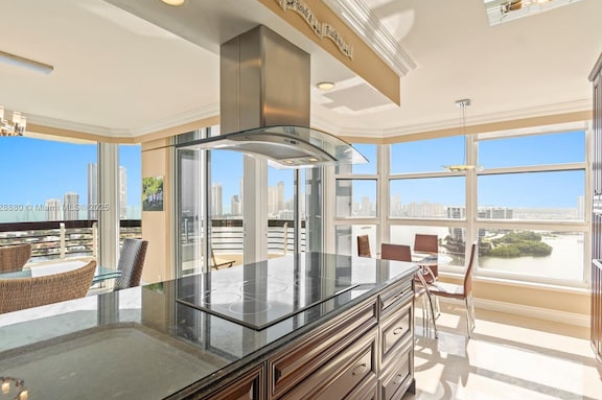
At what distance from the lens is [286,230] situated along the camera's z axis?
4.53 m

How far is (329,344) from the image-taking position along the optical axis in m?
1.36

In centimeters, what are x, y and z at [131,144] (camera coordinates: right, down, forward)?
(-268, -87, 528)

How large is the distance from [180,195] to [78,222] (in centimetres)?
166

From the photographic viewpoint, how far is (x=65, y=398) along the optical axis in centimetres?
75

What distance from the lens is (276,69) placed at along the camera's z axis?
1673 millimetres

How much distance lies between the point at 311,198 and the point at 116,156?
324 centimetres

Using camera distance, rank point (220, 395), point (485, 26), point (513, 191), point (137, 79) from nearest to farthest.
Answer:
point (220, 395) < point (485, 26) < point (137, 79) < point (513, 191)

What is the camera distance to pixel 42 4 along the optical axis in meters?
2.01

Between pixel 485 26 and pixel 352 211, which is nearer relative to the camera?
pixel 485 26

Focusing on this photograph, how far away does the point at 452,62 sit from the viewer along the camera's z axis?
2.71m

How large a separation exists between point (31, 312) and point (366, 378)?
153 cm

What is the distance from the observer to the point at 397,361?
6.67ft

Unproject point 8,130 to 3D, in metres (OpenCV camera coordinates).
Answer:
(-2.56, -0.61, 2.96)

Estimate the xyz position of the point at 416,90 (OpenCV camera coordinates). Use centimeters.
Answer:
(119, -113, 337)

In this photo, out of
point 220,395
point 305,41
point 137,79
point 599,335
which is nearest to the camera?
point 220,395

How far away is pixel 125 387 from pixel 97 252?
5.16 meters

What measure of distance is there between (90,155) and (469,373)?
5745 mm

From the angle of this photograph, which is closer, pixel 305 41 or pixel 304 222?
pixel 305 41

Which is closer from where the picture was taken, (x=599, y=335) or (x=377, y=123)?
(x=599, y=335)

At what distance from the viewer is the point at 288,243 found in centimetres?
457

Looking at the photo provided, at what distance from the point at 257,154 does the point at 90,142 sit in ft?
14.4

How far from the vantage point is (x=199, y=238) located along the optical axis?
189 inches
